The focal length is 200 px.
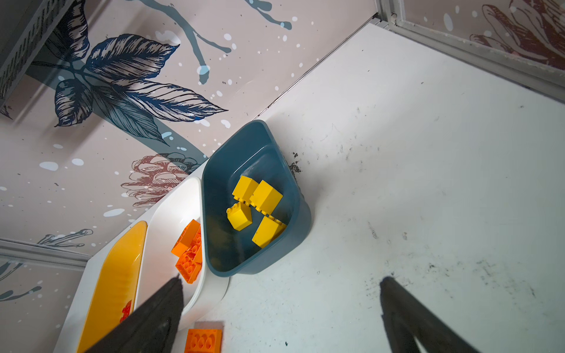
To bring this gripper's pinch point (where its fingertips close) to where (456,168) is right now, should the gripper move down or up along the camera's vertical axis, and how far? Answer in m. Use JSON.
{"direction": "up", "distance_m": 0.055}

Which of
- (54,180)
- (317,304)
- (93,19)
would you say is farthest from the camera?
(54,180)

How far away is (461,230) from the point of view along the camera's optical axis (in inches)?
7.73

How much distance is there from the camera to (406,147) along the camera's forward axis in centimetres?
26.4

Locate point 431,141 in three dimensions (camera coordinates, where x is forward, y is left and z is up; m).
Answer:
(0.250, -0.189, 0.037)

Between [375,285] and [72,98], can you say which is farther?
[72,98]

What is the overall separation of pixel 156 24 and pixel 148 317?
0.490 meters

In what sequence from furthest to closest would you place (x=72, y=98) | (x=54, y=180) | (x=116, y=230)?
(x=116, y=230) → (x=54, y=180) → (x=72, y=98)

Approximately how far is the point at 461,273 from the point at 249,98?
499 millimetres

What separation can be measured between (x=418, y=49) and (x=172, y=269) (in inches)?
23.22

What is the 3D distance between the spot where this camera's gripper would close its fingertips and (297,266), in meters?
0.193

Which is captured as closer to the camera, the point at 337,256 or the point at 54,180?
the point at 337,256

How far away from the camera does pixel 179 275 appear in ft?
1.301

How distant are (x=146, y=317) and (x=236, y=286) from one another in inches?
10.72

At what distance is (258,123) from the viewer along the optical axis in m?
0.373

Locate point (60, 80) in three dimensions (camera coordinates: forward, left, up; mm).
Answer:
(405, 453, 178)

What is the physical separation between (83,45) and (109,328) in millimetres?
530

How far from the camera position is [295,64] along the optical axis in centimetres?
49.2

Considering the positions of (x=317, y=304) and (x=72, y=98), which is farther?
(x=72, y=98)

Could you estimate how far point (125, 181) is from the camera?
0.589 meters

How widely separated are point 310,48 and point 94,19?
42.8 cm

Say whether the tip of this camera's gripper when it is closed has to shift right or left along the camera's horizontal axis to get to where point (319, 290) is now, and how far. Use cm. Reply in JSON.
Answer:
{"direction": "right", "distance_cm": 4.7}

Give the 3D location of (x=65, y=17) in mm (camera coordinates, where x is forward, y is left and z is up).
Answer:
(351, 383, 259)

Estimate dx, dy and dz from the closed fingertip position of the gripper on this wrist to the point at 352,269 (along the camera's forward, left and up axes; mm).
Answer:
(140, -85, -55)

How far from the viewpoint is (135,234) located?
18.75 inches

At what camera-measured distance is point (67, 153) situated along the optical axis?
0.498m

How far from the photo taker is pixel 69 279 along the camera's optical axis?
693mm
